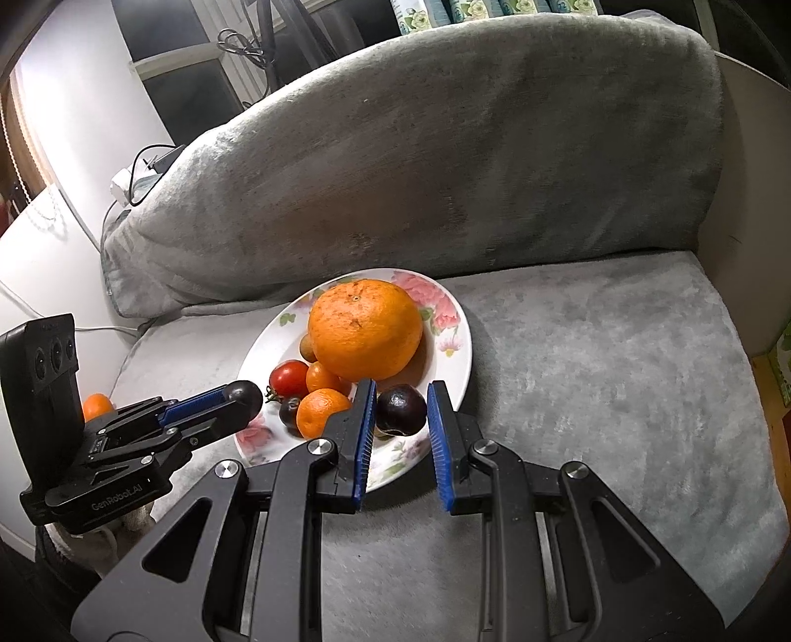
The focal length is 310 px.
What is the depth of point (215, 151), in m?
0.20
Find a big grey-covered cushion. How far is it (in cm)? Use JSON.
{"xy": [613, 364], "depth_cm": 15.1}
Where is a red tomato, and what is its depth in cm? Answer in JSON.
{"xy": [286, 380], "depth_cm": 20.4}
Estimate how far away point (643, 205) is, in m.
0.16
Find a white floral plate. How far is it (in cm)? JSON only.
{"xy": [443, 355], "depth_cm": 18.2}
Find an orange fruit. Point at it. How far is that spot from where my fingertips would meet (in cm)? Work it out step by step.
Where the fingertips would meet: at (400, 395), depth ≈ 12.9 cm
Orange fruit: at (366, 324), depth ≈ 17.1 cm
Ahead = object depth − fingertip depth = 17.1 − 12.9 = 4.2 cm
Right of the fingertips ≈ -1.8 cm
Down from the fingertips ≈ -3.0 cm
Straight-line distance = √(ahead² + right² + down²) = √(4.2² + (-1.8)² + (-3.0)²) = 5.5 cm
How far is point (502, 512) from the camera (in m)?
0.06
